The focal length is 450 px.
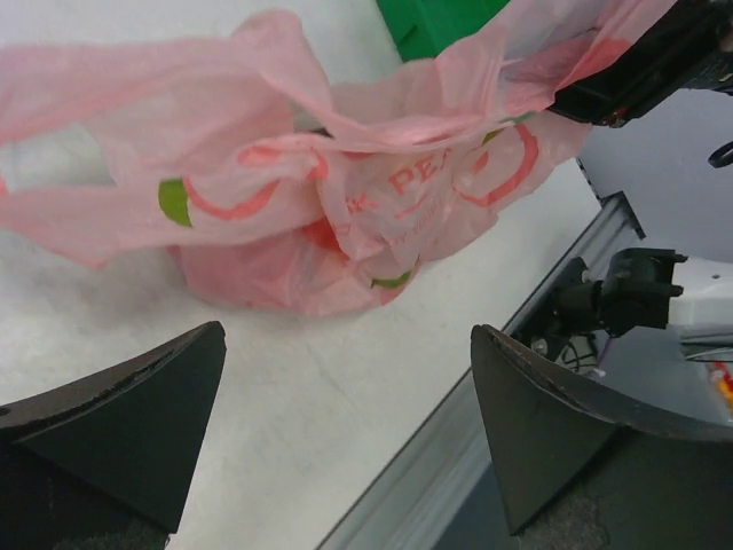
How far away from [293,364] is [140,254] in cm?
15.1

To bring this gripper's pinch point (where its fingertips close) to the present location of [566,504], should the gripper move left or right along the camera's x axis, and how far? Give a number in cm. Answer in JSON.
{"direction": "right", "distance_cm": 4.1}

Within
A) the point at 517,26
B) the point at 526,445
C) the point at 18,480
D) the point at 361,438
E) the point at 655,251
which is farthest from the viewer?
the point at 655,251

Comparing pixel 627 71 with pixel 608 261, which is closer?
pixel 627 71

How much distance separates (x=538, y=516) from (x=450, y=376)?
39.7cm

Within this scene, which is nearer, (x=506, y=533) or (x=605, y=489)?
(x=605, y=489)

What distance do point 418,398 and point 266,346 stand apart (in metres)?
0.17

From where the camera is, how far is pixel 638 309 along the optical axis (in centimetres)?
48.2

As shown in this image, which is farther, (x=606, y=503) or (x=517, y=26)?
(x=517, y=26)

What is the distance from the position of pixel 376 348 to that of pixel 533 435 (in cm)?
34.5

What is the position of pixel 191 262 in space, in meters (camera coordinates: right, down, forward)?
(-0.124, -0.012, 0.322)

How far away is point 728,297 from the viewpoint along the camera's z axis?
1.439ft

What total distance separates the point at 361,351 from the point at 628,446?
1.220 feet

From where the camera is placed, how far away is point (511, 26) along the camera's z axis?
247 millimetres

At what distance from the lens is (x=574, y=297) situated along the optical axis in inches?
22.09

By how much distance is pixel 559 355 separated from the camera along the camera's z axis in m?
0.58

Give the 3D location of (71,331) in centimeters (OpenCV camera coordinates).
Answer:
(-20.1, 3.5, 30.7)

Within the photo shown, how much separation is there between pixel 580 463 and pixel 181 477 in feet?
0.31

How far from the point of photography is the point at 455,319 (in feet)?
1.65

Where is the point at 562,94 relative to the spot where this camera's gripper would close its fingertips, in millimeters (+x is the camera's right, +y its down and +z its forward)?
(135, -138, 143)

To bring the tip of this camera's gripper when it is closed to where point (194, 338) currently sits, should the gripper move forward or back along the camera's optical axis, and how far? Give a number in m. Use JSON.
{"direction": "back", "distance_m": 0.024}

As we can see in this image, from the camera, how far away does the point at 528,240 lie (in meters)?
0.61

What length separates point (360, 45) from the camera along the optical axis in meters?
0.52

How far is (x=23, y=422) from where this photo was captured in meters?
0.07

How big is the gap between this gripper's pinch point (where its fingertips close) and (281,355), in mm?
249

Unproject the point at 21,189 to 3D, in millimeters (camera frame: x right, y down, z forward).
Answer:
(-237, -63, 308)

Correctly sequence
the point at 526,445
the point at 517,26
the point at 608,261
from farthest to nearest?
the point at 608,261, the point at 517,26, the point at 526,445
